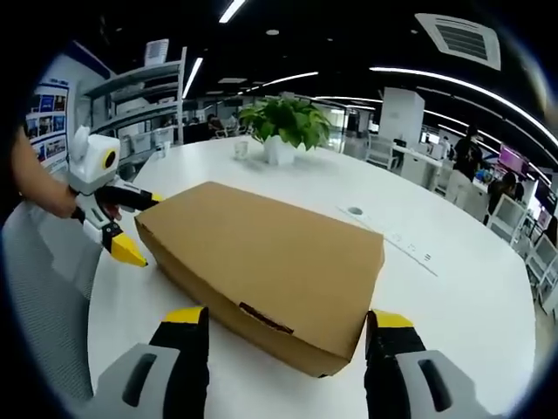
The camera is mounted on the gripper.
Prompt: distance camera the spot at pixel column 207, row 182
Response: Roughly 297mm

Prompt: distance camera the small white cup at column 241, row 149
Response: Roughly 792mm

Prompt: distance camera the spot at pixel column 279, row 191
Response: Roughly 511mm

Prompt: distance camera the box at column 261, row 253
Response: Roughly 154mm

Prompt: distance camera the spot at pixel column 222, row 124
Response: Roughly 4611mm

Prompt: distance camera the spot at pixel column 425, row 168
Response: Roughly 2188mm

